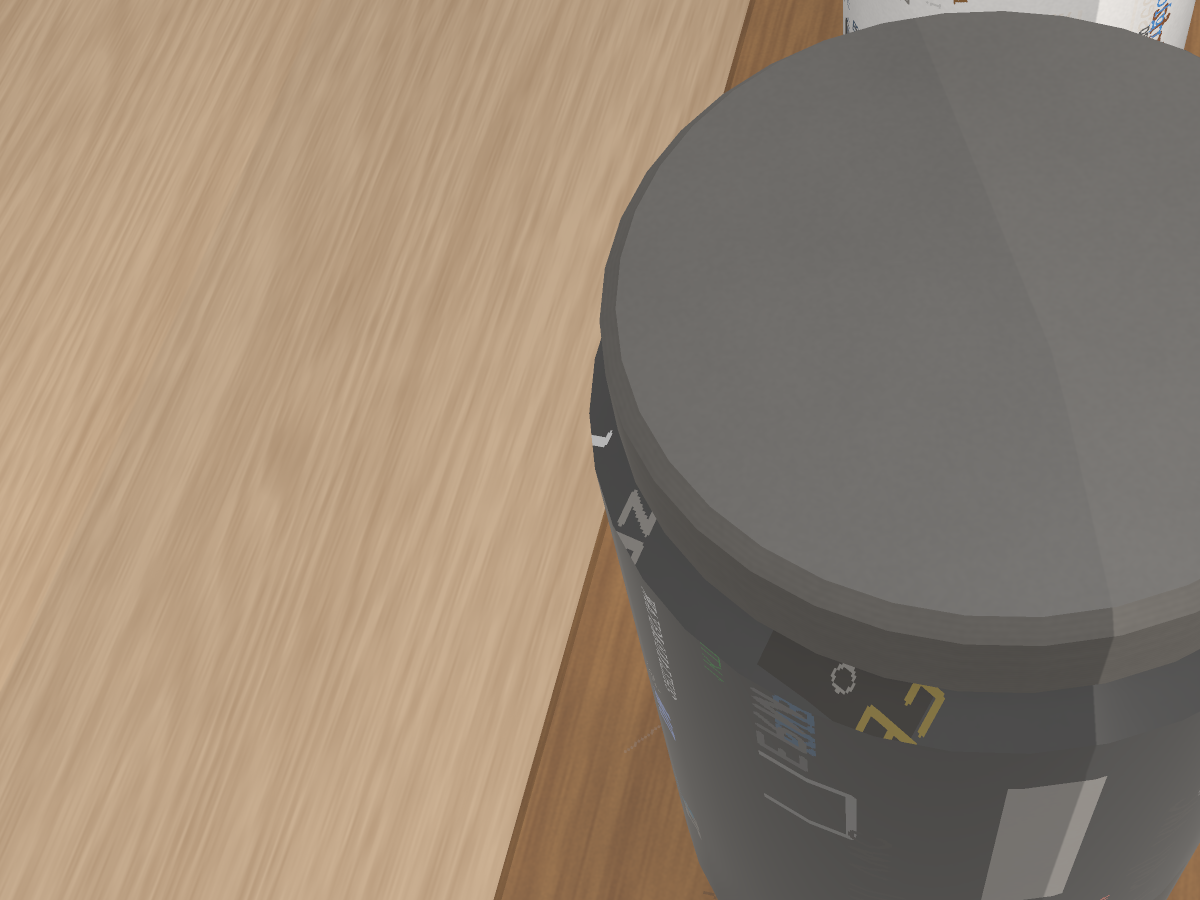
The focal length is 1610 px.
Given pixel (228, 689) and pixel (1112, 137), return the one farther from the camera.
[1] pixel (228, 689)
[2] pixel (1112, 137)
1
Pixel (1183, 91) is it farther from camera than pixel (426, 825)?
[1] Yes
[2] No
2
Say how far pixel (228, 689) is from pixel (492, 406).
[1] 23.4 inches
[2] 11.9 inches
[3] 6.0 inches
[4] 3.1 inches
2
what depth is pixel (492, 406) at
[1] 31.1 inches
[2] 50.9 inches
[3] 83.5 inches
2
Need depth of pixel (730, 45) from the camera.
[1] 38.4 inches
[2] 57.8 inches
2
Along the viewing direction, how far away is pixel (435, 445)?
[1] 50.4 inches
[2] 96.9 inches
1
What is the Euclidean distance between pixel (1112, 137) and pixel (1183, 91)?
0.4 inches
